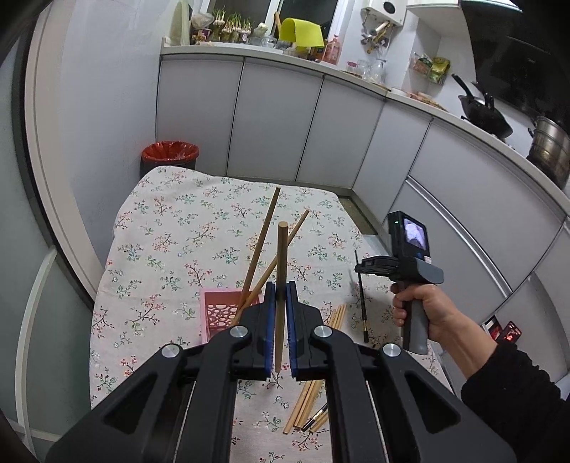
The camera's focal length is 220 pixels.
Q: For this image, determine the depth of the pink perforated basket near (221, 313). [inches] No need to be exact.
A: The camera is 11 inches from the pink perforated basket near (221, 313).
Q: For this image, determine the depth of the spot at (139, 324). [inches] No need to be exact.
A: The camera is 11 inches from the spot at (139, 324).
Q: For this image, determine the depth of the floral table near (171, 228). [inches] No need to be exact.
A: The camera is 17 inches from the floral table near (171, 228).
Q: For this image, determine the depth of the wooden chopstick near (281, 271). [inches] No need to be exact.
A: The camera is 5 inches from the wooden chopstick near (281, 271).
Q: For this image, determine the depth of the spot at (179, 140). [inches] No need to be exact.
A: The camera is 36 inches from the spot at (179, 140).
